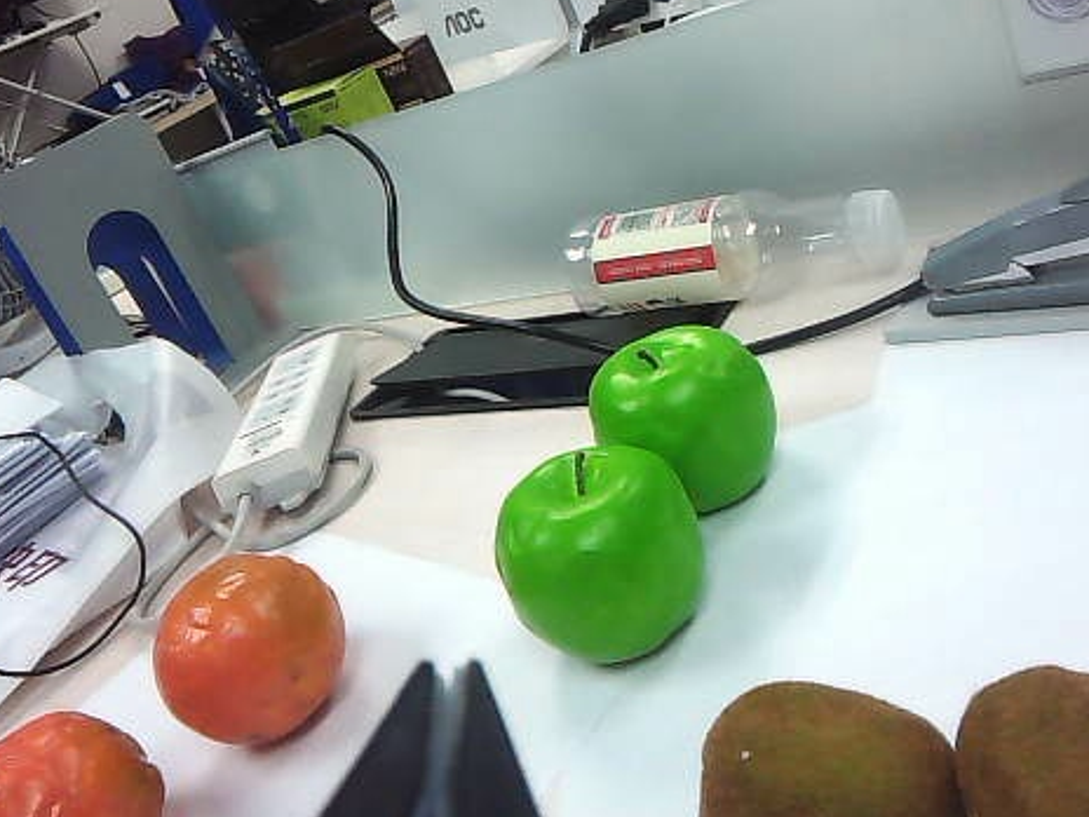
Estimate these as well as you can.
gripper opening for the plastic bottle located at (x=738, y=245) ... 6.1 cm
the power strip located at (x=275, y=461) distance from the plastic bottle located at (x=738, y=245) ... 29.9 cm
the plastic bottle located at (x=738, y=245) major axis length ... 20.7 cm
